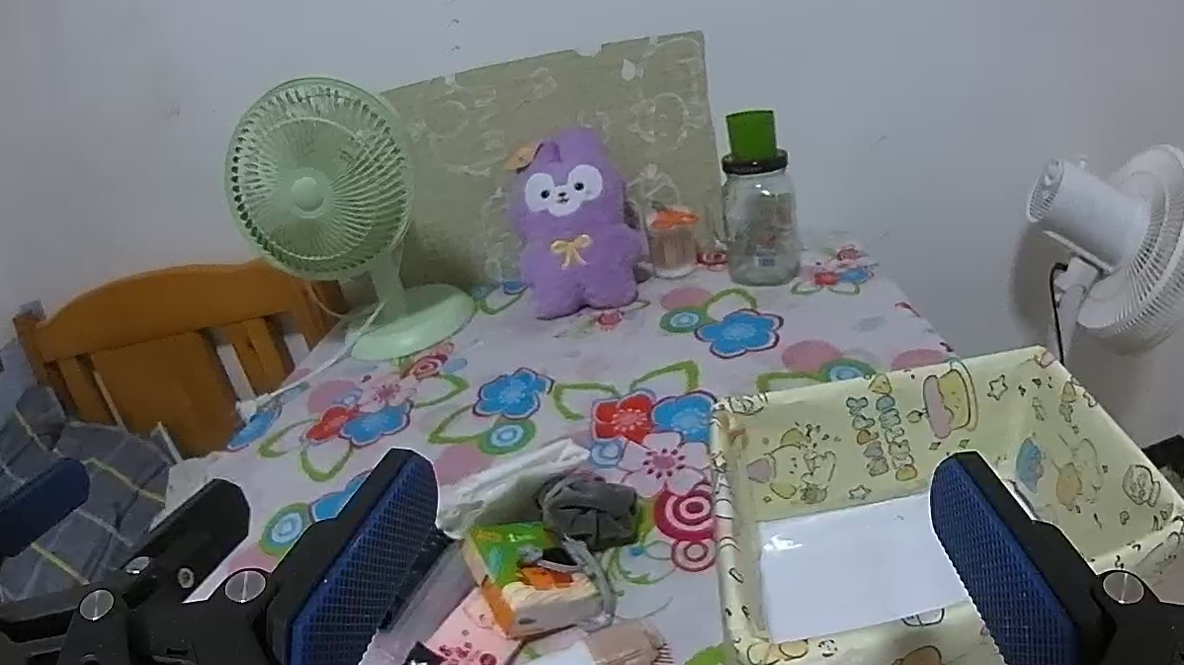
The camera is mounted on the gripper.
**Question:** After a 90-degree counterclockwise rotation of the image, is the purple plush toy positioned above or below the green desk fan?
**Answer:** Above

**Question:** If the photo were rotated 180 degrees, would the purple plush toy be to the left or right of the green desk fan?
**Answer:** Left

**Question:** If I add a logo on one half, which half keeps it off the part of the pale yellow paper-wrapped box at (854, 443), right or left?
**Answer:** Left

